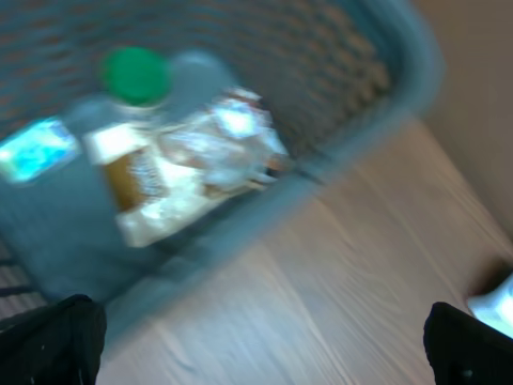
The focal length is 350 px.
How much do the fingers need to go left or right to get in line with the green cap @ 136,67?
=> 143 millimeters left
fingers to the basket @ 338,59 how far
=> 316 millimeters
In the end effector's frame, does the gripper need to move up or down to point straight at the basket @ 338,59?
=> up
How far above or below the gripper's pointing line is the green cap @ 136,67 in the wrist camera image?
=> 28 millimeters up
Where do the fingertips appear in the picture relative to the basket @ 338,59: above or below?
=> below
